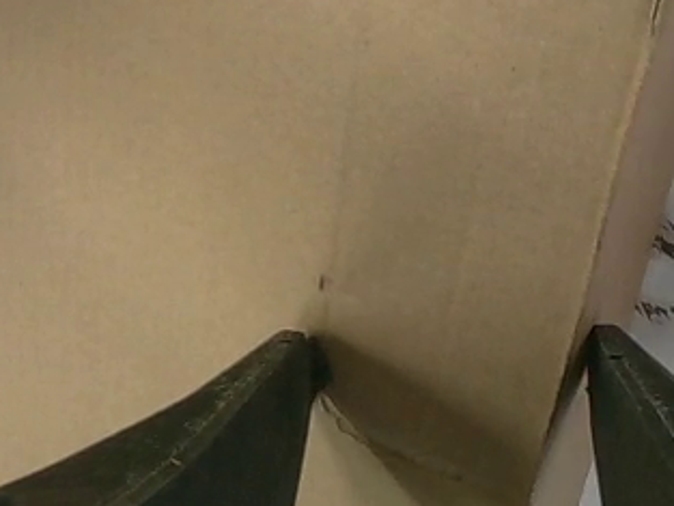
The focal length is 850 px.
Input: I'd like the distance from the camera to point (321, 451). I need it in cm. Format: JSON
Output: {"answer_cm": 15.8}
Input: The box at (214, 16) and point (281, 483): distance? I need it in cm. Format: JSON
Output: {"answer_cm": 7.7}
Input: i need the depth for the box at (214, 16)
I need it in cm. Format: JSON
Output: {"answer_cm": 14.5}
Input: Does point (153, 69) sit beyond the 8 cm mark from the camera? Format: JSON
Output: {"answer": true}
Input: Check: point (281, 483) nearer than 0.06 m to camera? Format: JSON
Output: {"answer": false}
